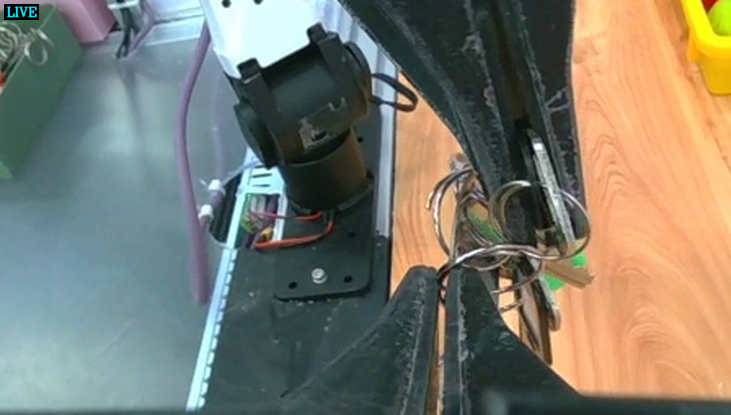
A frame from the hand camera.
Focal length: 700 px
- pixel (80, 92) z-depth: 75.1 cm.
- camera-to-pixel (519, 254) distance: 13.4 cm.
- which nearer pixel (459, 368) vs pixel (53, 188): Pixel (459, 368).
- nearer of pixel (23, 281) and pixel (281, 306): Pixel (281, 306).
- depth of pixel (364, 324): 47.8 cm.
